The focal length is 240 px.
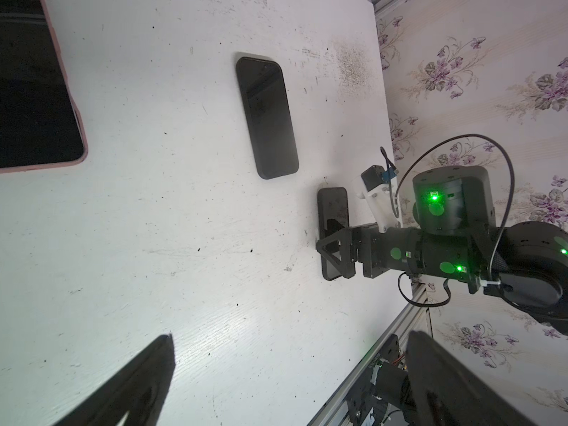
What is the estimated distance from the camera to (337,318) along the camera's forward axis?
0.432m

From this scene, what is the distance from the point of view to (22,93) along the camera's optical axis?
0.611ft

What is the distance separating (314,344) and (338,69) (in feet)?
1.549

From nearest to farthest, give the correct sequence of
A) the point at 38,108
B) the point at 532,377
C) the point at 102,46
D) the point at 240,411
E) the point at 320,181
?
the point at 38,108, the point at 102,46, the point at 240,411, the point at 320,181, the point at 532,377

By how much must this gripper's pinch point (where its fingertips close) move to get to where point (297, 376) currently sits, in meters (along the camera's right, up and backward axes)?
(0.018, -0.182, -0.272)

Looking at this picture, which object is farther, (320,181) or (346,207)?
(346,207)

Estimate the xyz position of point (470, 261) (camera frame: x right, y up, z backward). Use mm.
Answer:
(195, -47, -244)

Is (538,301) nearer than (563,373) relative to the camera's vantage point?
Yes

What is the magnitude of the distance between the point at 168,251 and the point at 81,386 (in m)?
0.120

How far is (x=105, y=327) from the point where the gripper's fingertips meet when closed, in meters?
0.211

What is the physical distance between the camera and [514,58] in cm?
46.7

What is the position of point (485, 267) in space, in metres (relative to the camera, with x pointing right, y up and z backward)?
(0.206, -0.052, -0.237)

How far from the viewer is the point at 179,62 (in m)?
0.270

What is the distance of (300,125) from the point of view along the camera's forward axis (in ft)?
1.272

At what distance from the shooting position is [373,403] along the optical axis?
470 mm

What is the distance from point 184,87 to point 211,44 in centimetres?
6.9

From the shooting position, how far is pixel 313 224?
0.402 metres

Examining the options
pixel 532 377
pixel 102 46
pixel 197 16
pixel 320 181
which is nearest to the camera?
pixel 102 46

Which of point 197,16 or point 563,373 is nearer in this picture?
point 197,16

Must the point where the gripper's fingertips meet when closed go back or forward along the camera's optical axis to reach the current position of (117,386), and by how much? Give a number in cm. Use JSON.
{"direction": "back", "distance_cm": 2.5}

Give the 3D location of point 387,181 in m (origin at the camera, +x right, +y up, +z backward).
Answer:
(0.154, 0.043, -0.347)

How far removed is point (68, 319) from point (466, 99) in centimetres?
76.2

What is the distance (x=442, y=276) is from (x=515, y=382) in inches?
24.84

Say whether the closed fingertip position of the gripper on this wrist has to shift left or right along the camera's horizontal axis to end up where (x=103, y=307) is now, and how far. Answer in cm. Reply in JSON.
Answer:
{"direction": "left", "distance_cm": 16.3}

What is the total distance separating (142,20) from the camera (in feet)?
0.813

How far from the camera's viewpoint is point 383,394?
46.0cm

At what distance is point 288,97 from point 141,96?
0.207m
